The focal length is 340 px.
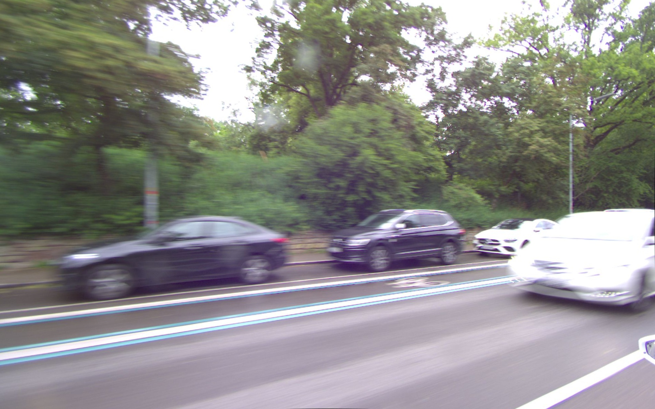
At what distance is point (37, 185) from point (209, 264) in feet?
23.3

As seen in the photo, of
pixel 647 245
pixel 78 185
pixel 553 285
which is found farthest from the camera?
pixel 78 185

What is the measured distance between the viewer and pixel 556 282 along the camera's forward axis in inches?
242

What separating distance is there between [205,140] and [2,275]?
5487 mm

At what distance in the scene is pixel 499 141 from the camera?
19656 millimetres

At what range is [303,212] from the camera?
490 inches

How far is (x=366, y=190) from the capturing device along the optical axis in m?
13.1

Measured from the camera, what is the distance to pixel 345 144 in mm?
11962

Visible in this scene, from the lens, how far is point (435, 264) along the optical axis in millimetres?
10064

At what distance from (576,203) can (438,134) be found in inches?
650

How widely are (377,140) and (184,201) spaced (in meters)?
7.28

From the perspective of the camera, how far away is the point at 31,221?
8.41m

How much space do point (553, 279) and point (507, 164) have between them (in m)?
19.0

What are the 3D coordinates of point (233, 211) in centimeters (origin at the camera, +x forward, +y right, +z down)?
(1146, -329, 15)

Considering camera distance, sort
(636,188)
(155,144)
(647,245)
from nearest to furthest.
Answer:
1. (647,245)
2. (155,144)
3. (636,188)

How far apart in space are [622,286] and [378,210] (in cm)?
762

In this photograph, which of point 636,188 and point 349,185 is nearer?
point 349,185

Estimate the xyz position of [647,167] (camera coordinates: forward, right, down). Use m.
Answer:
(28.92, 27.34, -3.29)

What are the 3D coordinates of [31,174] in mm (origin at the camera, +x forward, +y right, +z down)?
(10284, -9150, -954)

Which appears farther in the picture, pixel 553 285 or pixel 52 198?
pixel 52 198

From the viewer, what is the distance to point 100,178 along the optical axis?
1040 centimetres

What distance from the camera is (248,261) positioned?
7.24 meters

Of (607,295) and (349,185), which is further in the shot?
(349,185)
